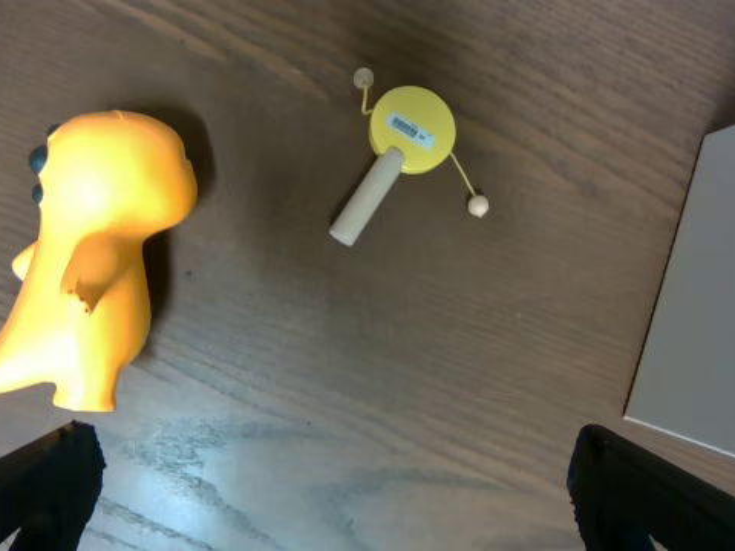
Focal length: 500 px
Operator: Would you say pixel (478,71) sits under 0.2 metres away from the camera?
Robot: no
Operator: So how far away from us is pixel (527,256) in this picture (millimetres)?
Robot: Looks like 304 millimetres.
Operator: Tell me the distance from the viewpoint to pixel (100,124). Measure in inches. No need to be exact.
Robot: Maybe 8 inches.
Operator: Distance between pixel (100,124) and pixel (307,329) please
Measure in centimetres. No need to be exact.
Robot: I'd say 15 centimetres.
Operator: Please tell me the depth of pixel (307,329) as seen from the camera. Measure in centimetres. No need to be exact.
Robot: Close to 28 centimetres.
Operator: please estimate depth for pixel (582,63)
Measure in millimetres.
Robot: 316 millimetres, roughly.
